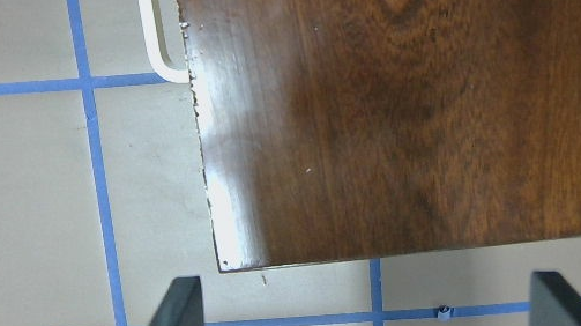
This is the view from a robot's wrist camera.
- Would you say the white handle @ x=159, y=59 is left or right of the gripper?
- Compared with the jaws, the white handle @ x=159, y=59 is off to the left.
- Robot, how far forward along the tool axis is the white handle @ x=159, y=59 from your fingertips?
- Counting only the direction the gripper points, the white handle @ x=159, y=59 is ahead of the jaw tips by 5.9 inches.
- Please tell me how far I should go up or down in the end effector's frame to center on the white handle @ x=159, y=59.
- The up/down offset of the white handle @ x=159, y=59 from the tool axis, in gripper coordinates, is 2.4 inches up.
